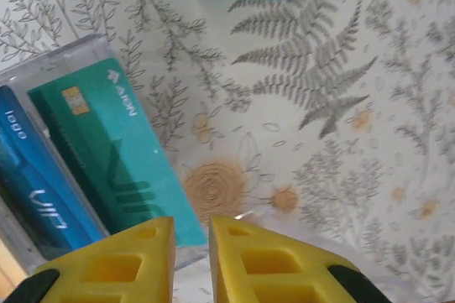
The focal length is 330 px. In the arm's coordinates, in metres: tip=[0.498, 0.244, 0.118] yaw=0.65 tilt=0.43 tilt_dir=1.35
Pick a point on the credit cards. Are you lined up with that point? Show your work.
Credit cards: at (120, 148)
Spot straight below the gripper: (159, 183)
Offset right in the picture ≈ -0.014 m
Offset up in the picture ≈ 0.013 m
Picture right, in the arm's axes = (cos(yaw), sin(yaw)) = (cos(0.65), sin(0.65)) = (0.796, 0.605)
Picture up, in the arm's axes = (-sin(yaw), cos(yaw)) = (-0.605, 0.796)
Move = offset right * picture right + offset up * picture up = -0.014 * (0.796, 0.605) + 0.013 * (-0.605, 0.796) = (-0.019, 0.002) m
Target = tip + move = (0.498, 0.244) + (-0.019, 0.002) = (0.479, 0.246) m
Distance to move = sqrt((-0.019)^2 + 0.002^2) = 0.019 m
Lined up (within 0.02 m)? 0.019 < 0.02, so yes
